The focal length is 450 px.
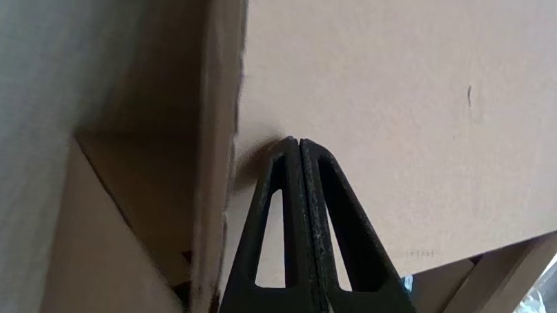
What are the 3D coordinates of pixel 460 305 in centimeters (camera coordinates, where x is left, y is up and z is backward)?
(-14.7, -12.0, -36.3)

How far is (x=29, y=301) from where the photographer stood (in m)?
0.214

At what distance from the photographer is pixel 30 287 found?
0.689ft

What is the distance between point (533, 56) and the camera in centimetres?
25.5

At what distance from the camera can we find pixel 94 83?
182 mm

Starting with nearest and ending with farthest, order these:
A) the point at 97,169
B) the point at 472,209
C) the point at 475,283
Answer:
the point at 97,169 → the point at 472,209 → the point at 475,283

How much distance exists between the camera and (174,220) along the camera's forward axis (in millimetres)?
159

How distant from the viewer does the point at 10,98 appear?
16.6cm

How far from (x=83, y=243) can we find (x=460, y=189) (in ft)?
0.588

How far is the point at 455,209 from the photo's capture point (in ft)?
0.748

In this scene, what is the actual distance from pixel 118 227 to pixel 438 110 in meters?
0.148

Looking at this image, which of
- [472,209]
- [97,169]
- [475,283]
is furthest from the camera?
[475,283]

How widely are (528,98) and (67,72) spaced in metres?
0.237

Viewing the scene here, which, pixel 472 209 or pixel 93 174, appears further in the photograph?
pixel 472 209

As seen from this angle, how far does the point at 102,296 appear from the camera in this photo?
0.165 metres

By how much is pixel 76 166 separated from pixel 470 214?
19.4 centimetres

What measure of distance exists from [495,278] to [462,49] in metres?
0.216

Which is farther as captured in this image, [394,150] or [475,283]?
[475,283]

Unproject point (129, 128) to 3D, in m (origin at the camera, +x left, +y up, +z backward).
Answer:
(0.068, 0.013, -0.203)

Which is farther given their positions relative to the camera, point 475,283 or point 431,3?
point 475,283

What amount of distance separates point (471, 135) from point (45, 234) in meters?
0.212

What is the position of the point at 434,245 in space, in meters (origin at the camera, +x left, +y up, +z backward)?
(-0.076, -0.044, -0.220)

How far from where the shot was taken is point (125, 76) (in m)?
0.190
